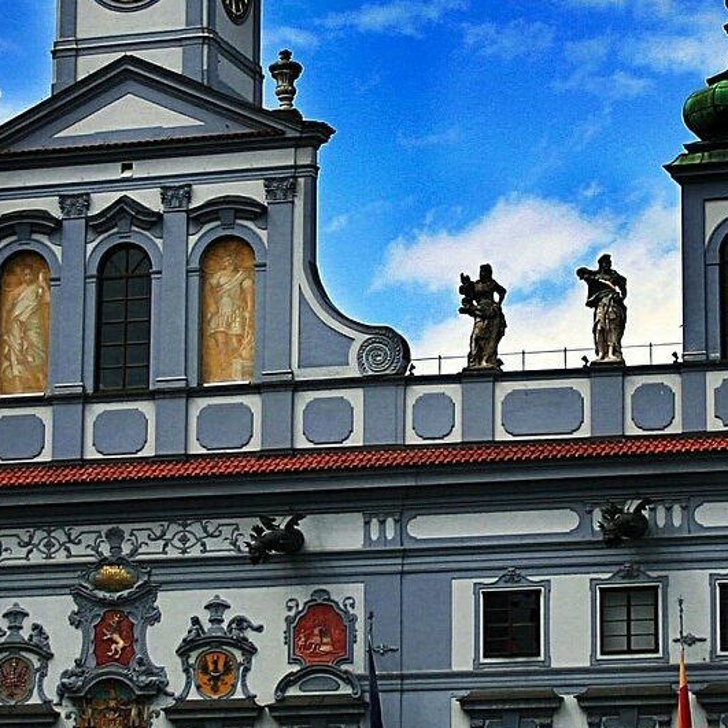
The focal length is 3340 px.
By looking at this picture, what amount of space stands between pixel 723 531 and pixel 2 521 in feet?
47.6

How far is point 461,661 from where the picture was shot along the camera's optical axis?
63.6 m

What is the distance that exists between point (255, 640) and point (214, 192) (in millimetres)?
9030

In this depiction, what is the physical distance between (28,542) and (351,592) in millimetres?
6801

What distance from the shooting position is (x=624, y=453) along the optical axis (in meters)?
62.9

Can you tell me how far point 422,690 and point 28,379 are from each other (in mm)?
10699

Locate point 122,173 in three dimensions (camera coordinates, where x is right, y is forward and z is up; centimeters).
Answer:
(-487, 6725, 384)

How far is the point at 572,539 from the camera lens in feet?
208

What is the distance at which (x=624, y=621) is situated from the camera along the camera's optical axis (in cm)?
6288

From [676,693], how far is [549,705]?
2.51 m

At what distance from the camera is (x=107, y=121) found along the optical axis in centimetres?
6766

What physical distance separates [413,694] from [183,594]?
16.7 feet

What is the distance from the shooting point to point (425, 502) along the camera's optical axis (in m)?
64.2

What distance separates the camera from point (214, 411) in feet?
216

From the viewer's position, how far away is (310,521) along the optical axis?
64.8 meters

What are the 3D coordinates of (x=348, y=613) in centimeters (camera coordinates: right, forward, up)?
(-29, 6424, -479)

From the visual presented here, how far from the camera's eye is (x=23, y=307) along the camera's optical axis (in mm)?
67959

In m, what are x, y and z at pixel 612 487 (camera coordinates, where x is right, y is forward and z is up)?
(4.68, 63.17, -2.33)
